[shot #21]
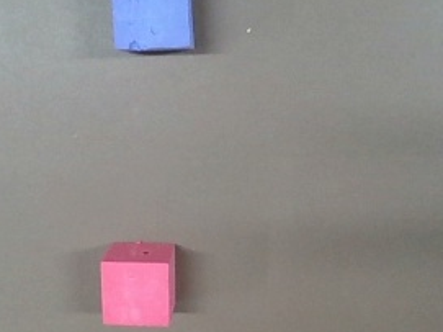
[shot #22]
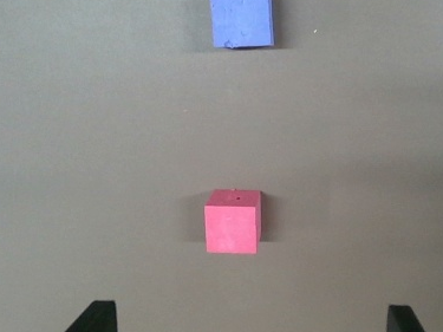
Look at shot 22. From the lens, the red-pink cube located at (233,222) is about 53.5 centimetres away.
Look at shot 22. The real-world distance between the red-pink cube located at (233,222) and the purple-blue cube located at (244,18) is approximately 22.8 centimetres.
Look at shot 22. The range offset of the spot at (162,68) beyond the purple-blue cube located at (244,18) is 9.0 centimetres.
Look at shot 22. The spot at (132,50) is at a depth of 56.3 centimetres.
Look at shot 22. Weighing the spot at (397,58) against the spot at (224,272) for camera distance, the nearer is the spot at (397,58).
